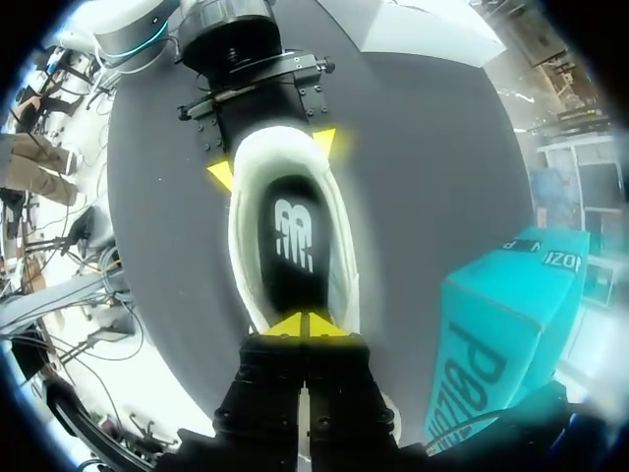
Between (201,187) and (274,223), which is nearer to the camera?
(274,223)

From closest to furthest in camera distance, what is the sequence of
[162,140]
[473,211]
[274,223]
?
[274,223]
[162,140]
[473,211]

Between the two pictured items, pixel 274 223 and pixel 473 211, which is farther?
pixel 473 211

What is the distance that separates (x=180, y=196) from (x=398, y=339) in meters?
0.31

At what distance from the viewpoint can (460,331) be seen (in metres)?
0.17

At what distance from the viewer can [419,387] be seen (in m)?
0.24

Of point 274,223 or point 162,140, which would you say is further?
point 162,140

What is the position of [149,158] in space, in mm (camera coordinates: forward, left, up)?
(190, 196, 99)

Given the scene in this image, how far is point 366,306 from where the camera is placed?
216 mm

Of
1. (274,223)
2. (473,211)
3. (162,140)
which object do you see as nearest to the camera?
(274,223)

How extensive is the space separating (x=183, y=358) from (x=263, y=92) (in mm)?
354

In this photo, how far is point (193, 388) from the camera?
222 millimetres

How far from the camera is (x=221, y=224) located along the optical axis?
0.20m

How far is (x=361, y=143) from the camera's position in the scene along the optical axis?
0.20 metres

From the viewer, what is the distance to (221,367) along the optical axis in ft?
0.71

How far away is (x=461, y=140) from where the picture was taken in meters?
0.20

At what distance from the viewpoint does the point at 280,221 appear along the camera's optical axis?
15.0 centimetres

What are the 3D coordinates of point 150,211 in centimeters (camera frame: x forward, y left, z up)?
(19.6, 18.8, 3.2)

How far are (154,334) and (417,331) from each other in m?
0.36

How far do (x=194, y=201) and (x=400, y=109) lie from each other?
0.853 ft

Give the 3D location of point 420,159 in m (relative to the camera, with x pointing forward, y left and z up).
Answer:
(0.203, -0.130, 0.091)

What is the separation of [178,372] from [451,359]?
1.274 ft

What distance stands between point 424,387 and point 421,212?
0.944 ft
